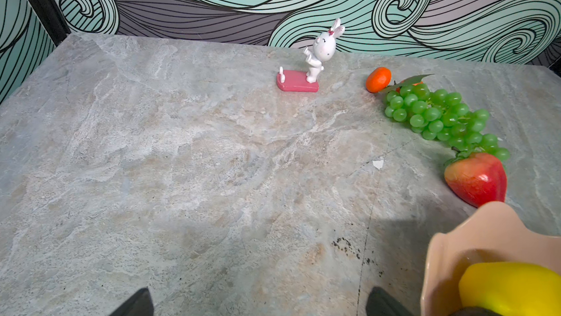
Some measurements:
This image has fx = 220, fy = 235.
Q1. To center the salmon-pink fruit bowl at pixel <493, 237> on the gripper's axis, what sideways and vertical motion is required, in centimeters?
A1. Right: 23.3 centimeters; down: 6.5 centimeters

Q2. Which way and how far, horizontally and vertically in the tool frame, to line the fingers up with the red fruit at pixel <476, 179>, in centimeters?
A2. Right: 26.8 centimeters; down: 4.4 centimeters

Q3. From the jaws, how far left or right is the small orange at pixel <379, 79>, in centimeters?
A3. Right: 22.1 centimeters

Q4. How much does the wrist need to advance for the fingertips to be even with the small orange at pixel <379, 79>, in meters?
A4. 0.359 meters

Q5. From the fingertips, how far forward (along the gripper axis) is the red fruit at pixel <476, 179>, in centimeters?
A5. 17.2 centimeters

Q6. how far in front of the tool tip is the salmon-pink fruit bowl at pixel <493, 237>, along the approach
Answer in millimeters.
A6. 103 millimeters

